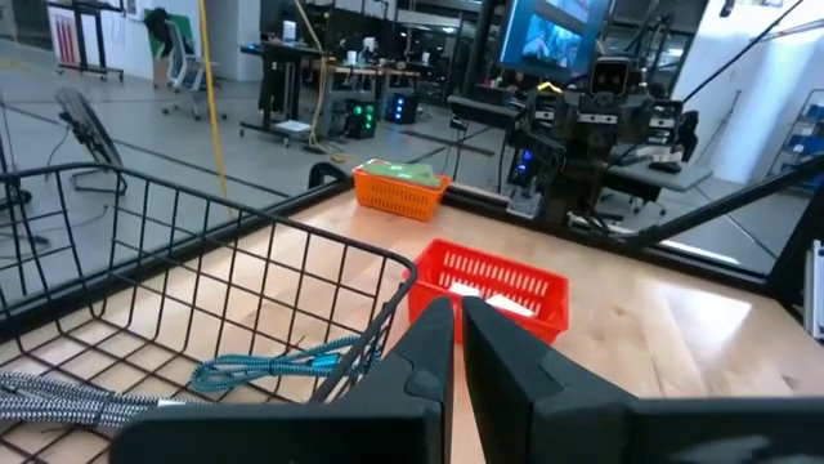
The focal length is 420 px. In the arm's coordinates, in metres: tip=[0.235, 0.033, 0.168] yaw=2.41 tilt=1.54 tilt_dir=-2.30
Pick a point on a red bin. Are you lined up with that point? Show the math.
Red bin: pixel (489, 279)
Spot straight below the gripper: below the picture
Offset right in the picture ≈ 0.099 m
Offset up in the picture ≈ 0.320 m
Picture right, in the arm's axes = (cos(yaw), sin(yaw)) = (cos(2.41), sin(2.41)) = (-0.744, 0.668)
Picture up, in the arm's axes = (-sin(yaw), cos(yaw)) = (-0.668, -0.744)
Move = offset right × picture right + offset up × picture up = 0.099 × (-0.744, 0.668) + 0.320 × (-0.668, -0.744) = (-0.287, -0.172) m
New position = tip + move = (0.235, 0.033) + (-0.287, -0.172) = (-0.052, -0.139) m
Distance to move = √((-0.287)² + (-0.172)²) = 0.335 m
Lined up (within 0.02 m)? 0.335 ≥ 0.02, so no
